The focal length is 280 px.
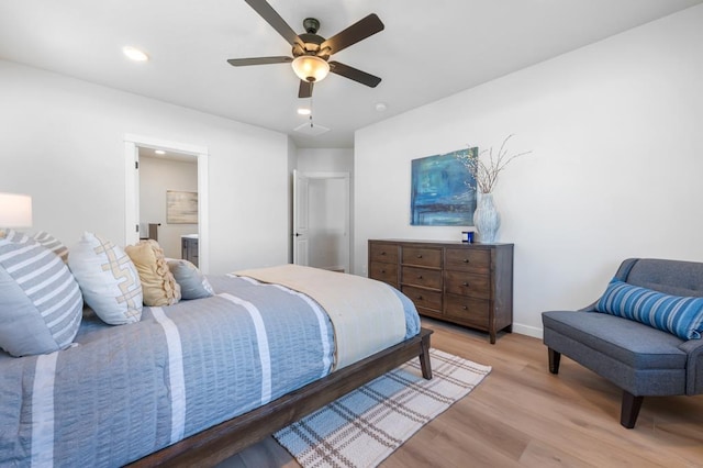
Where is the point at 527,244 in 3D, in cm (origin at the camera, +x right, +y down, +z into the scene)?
(172, 10, 272)

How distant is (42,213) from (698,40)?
5.59 metres

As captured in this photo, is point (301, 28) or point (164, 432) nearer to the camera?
point (164, 432)

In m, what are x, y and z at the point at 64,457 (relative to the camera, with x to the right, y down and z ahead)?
(-0.77, 0.60, 0.75)

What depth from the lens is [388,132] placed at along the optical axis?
399 cm

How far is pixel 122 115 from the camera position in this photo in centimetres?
315

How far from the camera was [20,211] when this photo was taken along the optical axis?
1772mm

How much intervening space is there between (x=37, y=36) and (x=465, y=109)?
12.8 ft

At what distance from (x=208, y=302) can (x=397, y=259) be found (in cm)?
218

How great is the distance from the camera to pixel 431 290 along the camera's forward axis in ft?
9.60

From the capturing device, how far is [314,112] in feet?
12.3

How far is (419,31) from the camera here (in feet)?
7.10

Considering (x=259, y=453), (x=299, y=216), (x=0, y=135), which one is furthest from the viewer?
(x=299, y=216)

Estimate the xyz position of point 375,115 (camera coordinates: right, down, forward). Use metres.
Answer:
(0.33, -1.64, 3.88)

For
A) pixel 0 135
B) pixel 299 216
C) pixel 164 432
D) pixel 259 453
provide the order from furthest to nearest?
pixel 299 216 > pixel 0 135 > pixel 259 453 > pixel 164 432

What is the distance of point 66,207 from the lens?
284cm

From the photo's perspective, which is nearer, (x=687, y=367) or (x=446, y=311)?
(x=687, y=367)

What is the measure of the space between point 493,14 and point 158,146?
3682 mm

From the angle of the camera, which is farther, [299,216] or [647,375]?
[299,216]

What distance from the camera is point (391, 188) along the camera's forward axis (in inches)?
156

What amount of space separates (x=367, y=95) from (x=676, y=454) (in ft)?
11.6

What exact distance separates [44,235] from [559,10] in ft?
11.8

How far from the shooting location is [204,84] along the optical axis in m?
2.97
